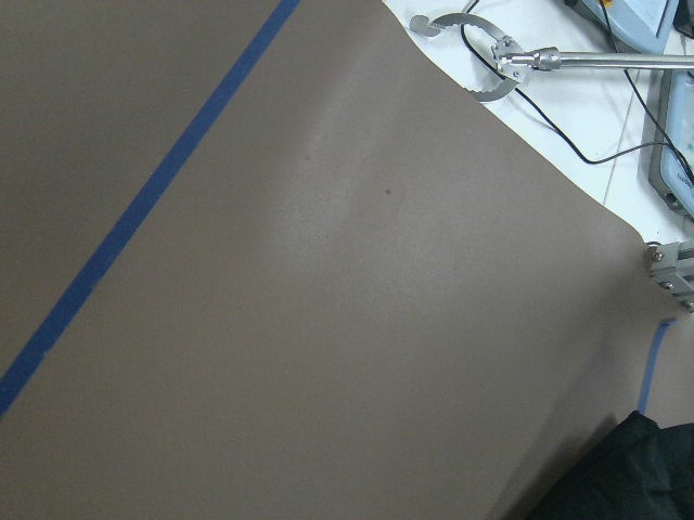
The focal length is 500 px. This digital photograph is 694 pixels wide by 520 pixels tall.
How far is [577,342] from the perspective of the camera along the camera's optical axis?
15.43 inches

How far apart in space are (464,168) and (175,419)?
0.850 ft

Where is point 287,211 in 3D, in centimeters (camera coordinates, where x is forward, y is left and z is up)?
(30.5, 3.6, 3.1)

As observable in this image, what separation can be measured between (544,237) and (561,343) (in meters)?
0.083

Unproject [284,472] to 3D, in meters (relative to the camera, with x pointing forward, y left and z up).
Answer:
(0.275, 0.034, -0.115)

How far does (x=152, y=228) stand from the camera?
268 mm

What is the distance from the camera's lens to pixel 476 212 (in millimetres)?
372

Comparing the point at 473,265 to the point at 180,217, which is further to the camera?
the point at 473,265

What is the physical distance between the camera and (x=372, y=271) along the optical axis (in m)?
0.324

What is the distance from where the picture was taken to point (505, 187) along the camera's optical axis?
0.390 meters

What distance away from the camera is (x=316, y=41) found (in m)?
0.337

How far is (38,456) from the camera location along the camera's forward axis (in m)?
0.228

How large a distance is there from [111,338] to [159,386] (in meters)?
0.034

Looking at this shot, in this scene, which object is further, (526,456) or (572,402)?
(572,402)

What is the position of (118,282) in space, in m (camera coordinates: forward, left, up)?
(0.256, 0.116, -0.010)

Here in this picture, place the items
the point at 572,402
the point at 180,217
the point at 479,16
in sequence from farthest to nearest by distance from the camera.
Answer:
the point at 479,16 → the point at 572,402 → the point at 180,217

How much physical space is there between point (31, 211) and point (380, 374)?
0.209 meters

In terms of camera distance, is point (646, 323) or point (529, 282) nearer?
point (529, 282)

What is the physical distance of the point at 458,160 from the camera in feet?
1.224

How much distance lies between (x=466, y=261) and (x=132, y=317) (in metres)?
0.221

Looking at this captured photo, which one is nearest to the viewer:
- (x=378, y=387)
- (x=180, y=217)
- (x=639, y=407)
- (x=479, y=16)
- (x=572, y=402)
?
(x=180, y=217)

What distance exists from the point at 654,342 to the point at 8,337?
46.7 cm

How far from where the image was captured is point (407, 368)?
1.054 ft
